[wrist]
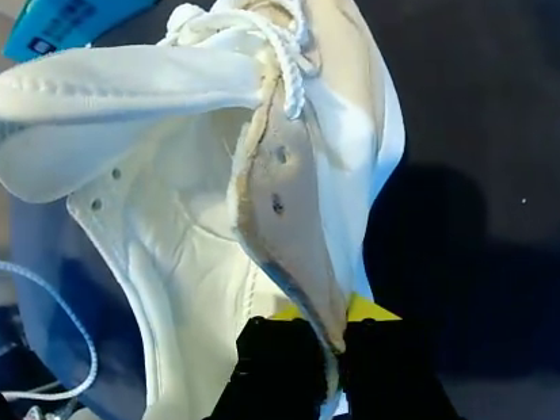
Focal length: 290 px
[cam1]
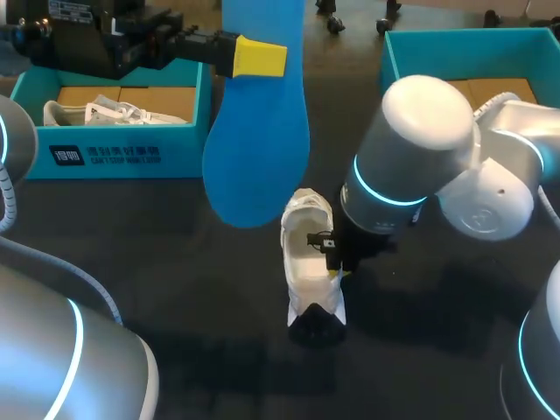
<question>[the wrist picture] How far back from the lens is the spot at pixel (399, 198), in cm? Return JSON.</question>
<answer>{"result_cm": 17}</answer>
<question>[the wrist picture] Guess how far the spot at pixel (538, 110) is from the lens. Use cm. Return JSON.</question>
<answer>{"result_cm": 13}</answer>
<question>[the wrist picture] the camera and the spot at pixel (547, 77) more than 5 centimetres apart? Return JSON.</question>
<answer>{"result": true}</answer>
